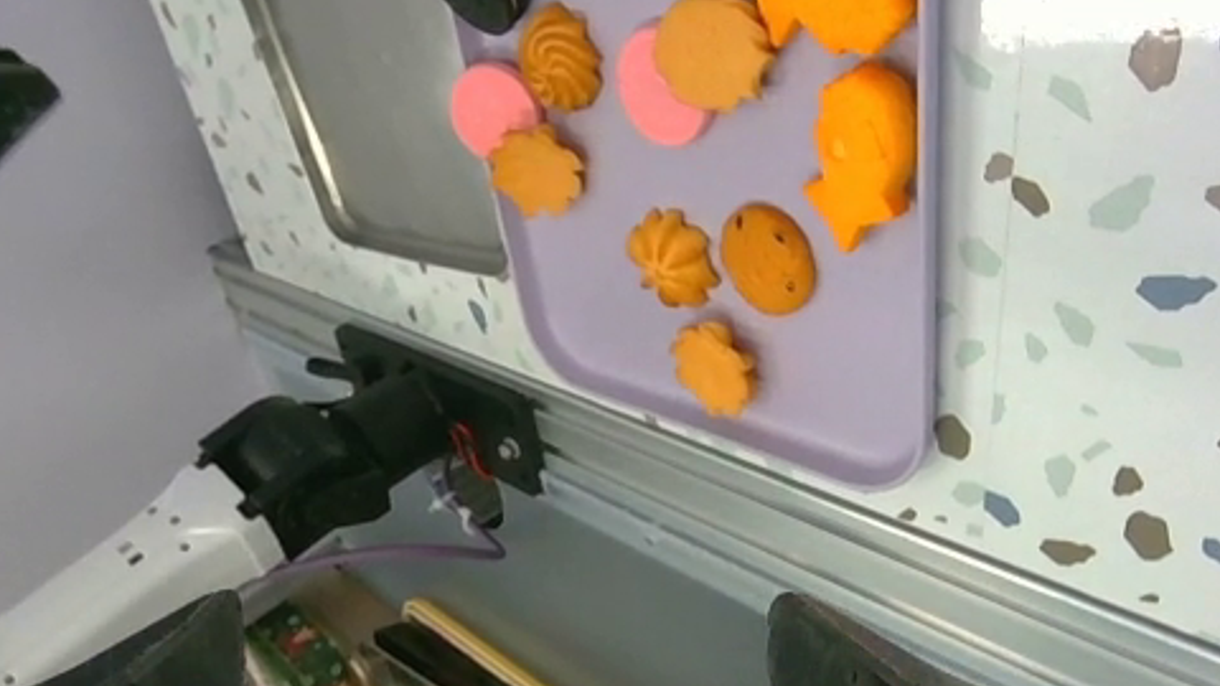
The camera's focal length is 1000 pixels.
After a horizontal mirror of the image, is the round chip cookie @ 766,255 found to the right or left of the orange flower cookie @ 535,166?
left

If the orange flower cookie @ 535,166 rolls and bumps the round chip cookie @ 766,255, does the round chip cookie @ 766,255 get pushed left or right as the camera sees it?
right

